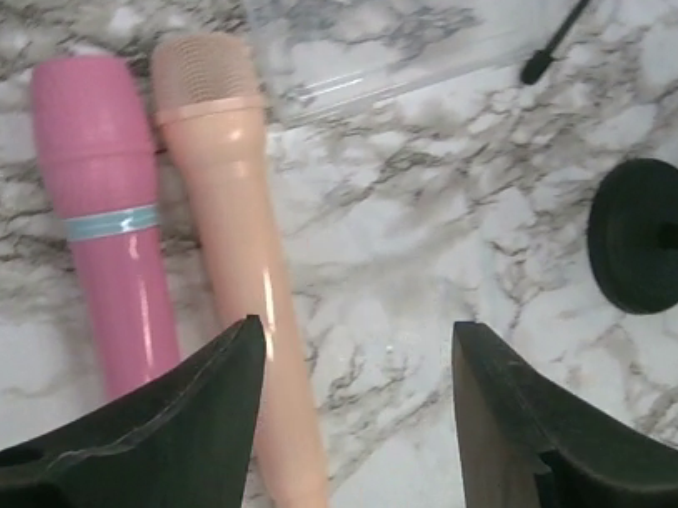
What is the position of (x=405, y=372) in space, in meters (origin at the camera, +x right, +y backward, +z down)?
(0.038, -0.365, 0.066)

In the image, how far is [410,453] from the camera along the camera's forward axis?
1.206ft

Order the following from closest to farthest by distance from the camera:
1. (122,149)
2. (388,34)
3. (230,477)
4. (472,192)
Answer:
1. (230,477)
2. (122,149)
3. (388,34)
4. (472,192)

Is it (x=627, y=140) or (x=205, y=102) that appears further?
(x=627, y=140)

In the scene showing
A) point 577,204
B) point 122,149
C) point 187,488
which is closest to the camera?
point 187,488

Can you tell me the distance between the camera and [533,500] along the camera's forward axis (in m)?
0.072

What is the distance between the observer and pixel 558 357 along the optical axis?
0.415 meters

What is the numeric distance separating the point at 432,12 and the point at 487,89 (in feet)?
0.183

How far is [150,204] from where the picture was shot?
27.2cm

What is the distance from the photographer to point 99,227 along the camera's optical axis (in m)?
0.261

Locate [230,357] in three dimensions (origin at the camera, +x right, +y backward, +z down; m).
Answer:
(-0.019, -0.118, 0.018)

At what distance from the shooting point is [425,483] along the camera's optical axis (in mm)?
372

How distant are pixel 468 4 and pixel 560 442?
352 mm

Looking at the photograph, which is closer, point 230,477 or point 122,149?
point 230,477

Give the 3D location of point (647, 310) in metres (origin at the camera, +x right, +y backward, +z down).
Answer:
(0.214, -0.437, 0.039)

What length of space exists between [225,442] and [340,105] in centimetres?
26.1

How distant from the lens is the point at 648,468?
2.54 inches

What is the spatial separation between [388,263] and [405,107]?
8.8cm

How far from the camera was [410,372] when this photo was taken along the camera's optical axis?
36.7 centimetres

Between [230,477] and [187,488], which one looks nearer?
[187,488]

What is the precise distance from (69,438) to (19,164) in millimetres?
229

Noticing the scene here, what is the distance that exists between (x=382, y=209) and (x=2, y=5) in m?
0.197

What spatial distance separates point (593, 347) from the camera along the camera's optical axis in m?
0.429
